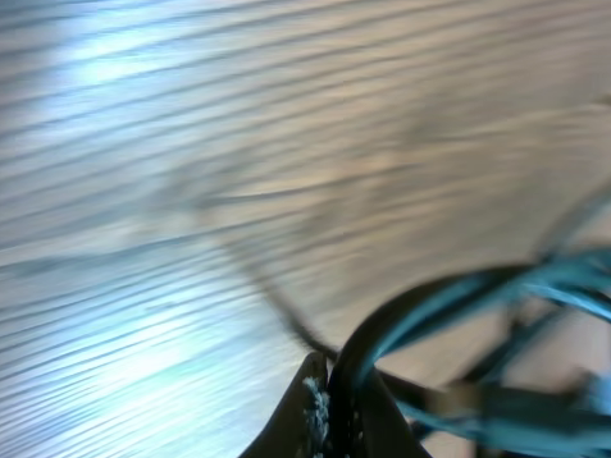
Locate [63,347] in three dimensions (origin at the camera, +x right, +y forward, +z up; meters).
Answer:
(-0.091, 0.165, -0.045)

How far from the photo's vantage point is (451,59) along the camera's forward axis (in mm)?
212

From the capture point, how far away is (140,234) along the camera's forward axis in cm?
16.5

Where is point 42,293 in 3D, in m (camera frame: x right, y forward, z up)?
(-0.093, 0.156, -0.023)

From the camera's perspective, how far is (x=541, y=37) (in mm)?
240

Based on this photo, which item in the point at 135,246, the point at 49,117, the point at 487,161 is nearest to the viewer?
the point at 49,117

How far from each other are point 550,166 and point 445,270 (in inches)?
4.60

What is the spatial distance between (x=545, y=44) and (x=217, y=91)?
20.9 cm

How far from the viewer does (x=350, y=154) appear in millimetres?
200

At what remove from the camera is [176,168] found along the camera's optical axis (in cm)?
16.4

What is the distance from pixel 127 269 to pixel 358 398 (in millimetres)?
124

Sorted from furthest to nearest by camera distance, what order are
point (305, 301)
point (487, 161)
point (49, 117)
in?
point (487, 161) → point (305, 301) → point (49, 117)

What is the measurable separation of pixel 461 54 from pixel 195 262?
0.171 m

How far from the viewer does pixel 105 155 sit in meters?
0.151

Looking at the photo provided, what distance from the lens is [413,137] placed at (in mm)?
216

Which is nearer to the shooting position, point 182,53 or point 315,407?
point 315,407

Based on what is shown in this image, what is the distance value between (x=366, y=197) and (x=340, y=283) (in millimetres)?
49

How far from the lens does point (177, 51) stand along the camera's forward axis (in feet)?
0.493

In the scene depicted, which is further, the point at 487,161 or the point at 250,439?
the point at 487,161

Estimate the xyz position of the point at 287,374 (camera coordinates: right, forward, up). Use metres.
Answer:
(-0.009, 0.227, -0.079)

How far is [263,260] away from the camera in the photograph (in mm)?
196

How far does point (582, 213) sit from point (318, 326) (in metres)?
0.264
